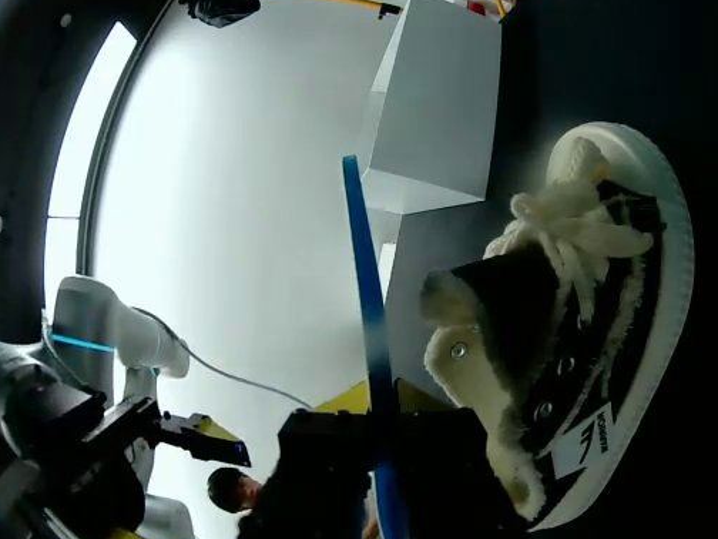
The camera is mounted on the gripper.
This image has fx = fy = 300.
hey which is further back, pixel (334, 428) or pixel (560, 90)
Pixel (560, 90).
Which is closer: pixel (264, 213), the shoe @ (569, 322)?
The shoe @ (569, 322).
Tell me the distance between the camera and pixel (335, 100).
About 143.5cm.
I'd like to know which is nearer the camera: pixel (230, 141) or pixel (597, 261).
Pixel (597, 261).
Give me the depth of pixel (197, 241).
About 140.7cm.
Distance of pixel (335, 100) relative to the shoe @ (569, 322)?
About 165.0cm.
